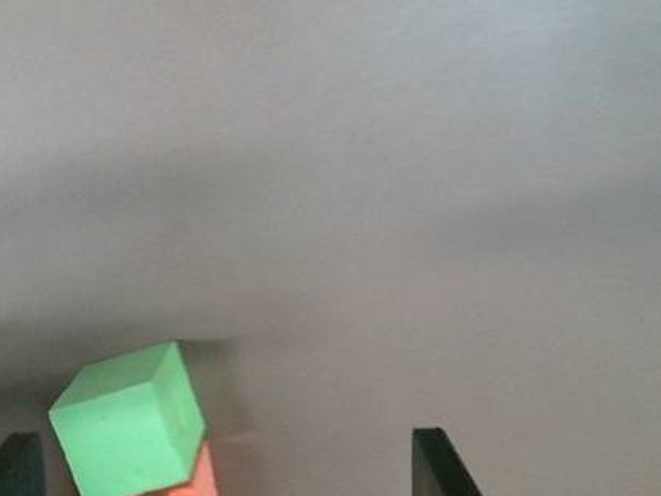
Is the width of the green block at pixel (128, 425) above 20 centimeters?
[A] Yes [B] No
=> B
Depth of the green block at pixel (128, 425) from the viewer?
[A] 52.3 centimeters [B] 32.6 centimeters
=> B
